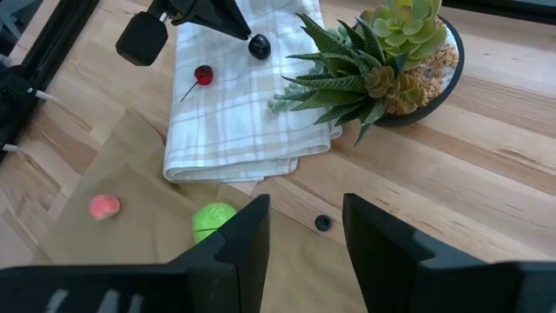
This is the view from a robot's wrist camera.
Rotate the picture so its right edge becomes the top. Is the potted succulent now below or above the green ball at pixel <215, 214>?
above
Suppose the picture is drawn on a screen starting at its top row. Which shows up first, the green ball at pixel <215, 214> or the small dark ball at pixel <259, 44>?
the small dark ball
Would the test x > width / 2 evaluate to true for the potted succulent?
yes
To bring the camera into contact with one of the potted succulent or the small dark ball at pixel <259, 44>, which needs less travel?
the potted succulent
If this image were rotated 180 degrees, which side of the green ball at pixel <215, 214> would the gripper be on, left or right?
left
